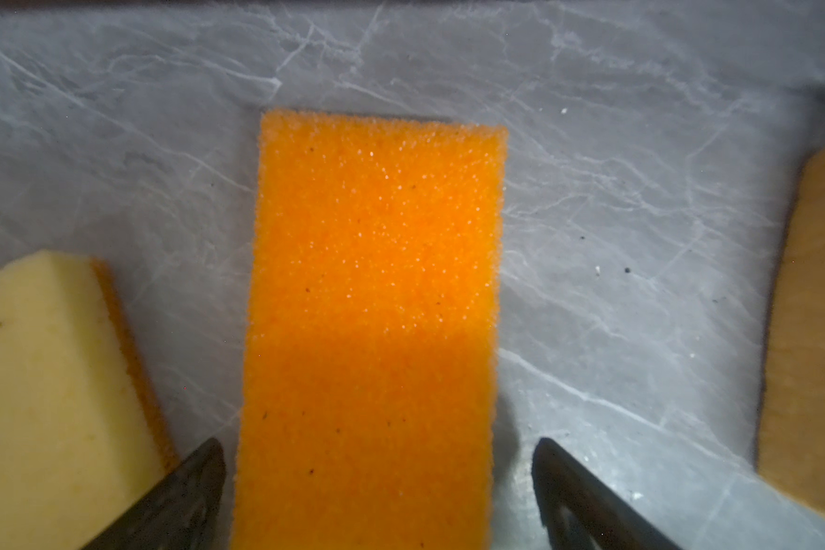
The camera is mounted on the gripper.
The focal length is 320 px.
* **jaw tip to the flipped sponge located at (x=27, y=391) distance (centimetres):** 9
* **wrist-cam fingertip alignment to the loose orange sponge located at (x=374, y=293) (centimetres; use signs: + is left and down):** (0, -5)
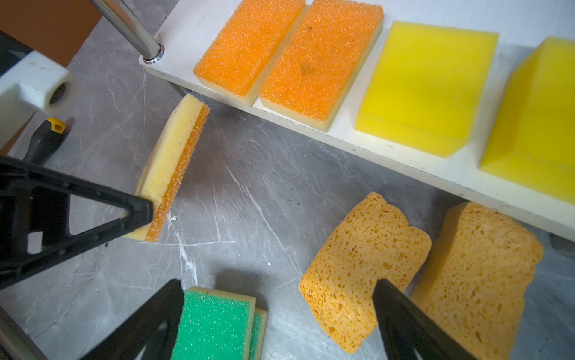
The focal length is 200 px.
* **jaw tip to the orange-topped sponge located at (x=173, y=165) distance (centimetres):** 13
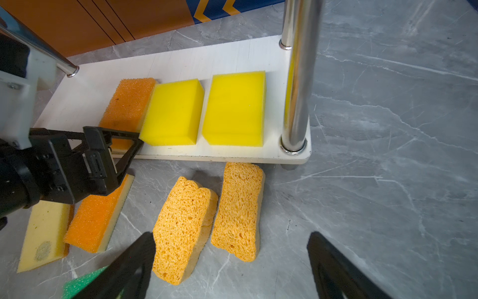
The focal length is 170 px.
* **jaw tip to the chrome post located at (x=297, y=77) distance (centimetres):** 10
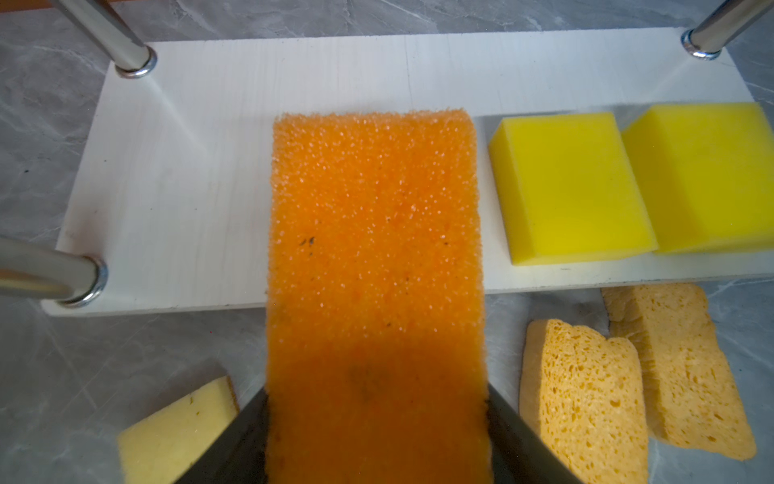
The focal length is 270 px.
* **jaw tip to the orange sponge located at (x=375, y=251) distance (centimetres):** 5
